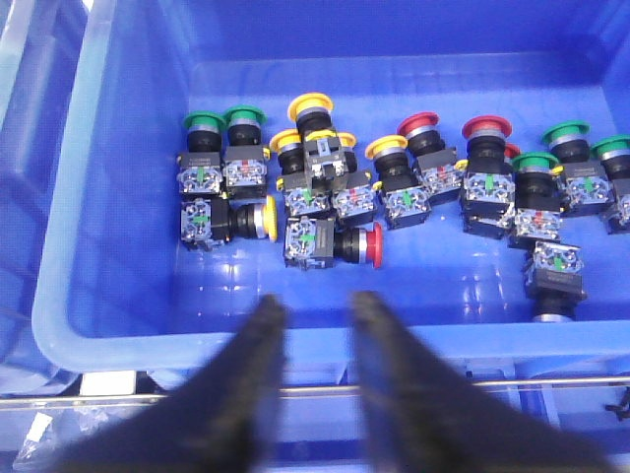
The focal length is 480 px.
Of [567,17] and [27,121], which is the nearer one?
[27,121]

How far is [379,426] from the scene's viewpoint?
3.52 inches

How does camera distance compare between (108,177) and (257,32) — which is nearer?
(108,177)

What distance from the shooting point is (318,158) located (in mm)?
368

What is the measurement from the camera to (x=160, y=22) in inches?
15.33

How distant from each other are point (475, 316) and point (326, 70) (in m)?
0.270

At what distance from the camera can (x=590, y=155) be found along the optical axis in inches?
16.45

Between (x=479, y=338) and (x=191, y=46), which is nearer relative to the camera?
(x=479, y=338)

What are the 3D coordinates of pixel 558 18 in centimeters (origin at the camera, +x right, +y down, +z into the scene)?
(22.3, -18.0, 44.6)

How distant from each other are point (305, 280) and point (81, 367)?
20.2 cm

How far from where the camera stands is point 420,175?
1.341ft

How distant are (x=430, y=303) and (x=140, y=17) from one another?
0.303 meters

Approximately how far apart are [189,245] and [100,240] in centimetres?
12.2

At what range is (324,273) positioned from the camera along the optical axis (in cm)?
39.4

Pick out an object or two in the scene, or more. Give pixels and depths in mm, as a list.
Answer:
- supply crate (89, 295): 249 mm

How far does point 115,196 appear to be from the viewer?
287 millimetres

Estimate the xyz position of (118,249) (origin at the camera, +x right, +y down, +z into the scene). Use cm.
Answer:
(-11.7, 2.1, 28.8)

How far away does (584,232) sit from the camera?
40.6 centimetres
